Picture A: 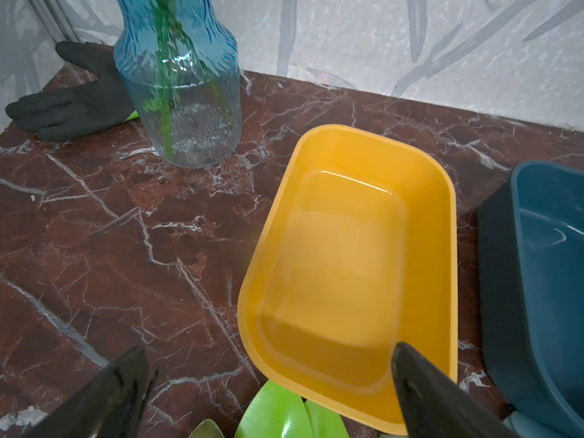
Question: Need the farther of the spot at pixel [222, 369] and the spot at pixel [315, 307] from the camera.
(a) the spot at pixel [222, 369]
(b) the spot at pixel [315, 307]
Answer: b

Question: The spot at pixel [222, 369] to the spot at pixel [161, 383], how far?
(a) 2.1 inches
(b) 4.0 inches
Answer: a

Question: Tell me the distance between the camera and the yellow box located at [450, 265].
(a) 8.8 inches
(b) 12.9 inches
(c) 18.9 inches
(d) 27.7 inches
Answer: a

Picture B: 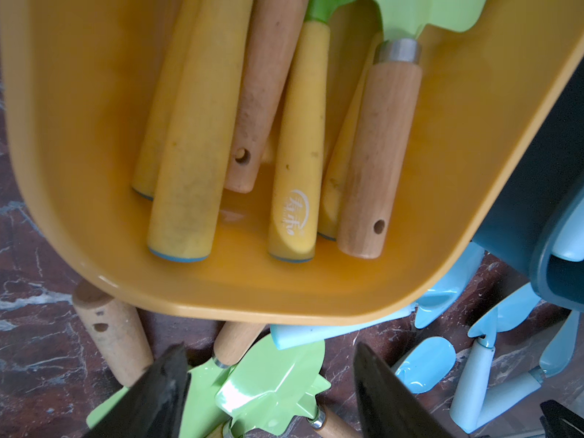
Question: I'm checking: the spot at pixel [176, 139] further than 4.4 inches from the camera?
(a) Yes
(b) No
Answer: b

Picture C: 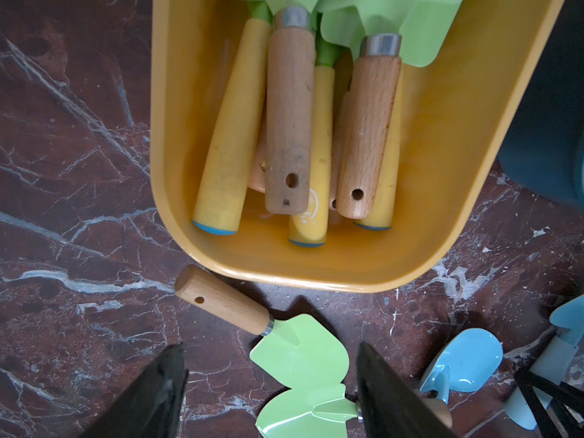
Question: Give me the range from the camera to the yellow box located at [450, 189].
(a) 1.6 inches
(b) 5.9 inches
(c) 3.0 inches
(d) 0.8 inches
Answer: b

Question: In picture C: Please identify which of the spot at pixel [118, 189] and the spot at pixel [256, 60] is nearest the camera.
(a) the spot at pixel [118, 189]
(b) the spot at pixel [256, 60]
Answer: b

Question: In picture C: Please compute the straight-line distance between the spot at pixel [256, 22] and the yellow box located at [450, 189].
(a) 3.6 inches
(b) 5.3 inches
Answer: b

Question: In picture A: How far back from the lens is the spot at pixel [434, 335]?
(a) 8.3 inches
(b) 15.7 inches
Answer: a

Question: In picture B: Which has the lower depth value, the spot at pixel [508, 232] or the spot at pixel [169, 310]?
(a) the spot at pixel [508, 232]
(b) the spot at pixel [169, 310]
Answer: b

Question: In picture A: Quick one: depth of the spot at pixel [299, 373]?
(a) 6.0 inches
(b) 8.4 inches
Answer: b

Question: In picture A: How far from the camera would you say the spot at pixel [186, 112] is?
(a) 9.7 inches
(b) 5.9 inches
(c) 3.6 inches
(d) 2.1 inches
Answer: a

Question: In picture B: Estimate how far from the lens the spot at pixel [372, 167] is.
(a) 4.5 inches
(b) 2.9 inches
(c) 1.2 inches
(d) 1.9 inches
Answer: a

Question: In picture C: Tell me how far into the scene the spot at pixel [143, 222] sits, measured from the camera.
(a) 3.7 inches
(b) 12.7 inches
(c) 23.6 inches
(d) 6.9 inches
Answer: d

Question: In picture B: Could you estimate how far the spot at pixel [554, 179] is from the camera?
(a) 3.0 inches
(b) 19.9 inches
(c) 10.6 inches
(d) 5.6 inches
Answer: d

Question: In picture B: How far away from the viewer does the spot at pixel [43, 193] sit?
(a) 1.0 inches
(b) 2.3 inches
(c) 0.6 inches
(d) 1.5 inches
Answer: b

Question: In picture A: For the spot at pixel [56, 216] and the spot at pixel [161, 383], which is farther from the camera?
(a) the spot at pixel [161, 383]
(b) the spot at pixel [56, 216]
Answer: b

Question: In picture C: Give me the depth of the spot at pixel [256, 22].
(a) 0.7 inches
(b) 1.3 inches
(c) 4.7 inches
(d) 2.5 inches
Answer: c

